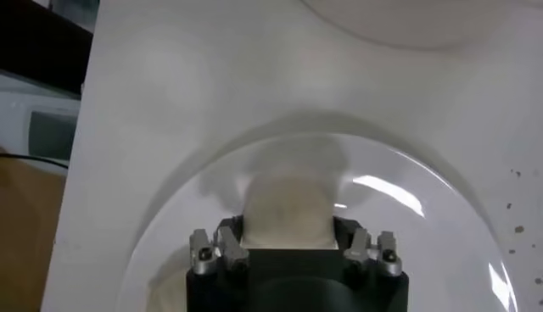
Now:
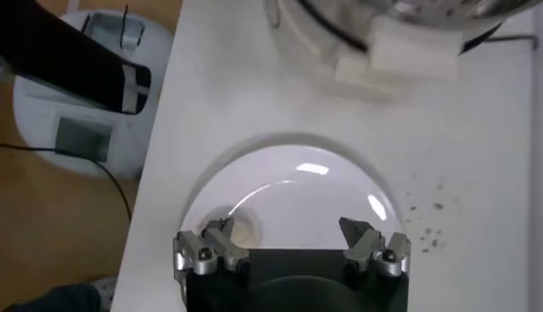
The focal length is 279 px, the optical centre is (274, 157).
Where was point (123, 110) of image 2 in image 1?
hidden
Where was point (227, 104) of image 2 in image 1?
[199, 71]
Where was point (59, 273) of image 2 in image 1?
hidden
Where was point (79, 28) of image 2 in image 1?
[45, 5]
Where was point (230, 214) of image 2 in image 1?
hidden
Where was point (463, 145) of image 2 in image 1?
out of view
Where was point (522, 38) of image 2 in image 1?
out of view
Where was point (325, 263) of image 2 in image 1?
on the gripper
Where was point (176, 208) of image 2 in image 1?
[124, 247]
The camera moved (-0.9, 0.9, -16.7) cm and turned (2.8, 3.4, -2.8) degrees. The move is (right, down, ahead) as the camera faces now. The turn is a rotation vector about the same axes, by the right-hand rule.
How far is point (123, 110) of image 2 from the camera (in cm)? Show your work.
In image 1: hidden, so can't triangulate
Estimated depth: about 88.7 cm
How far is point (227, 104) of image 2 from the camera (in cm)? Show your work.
In image 1: (199, 71)
Lens distortion: small
Without the rotation = (199, 71) rotated by (-2.8, -3.4, 2.8) degrees = (186, 80)
Shift in x = 186 - 227 = -41 px
Pixels from centre = 186 - 274 = -88 px
Depth = (focal length * move right - pixels from centre * move ahead) / shift = (279 * (-0.9) - (-88) * (-16.7)) / (-41) = (-251.1 - 1469.6) / (-41) = -1720.7 / (-41) = 42.0 cm
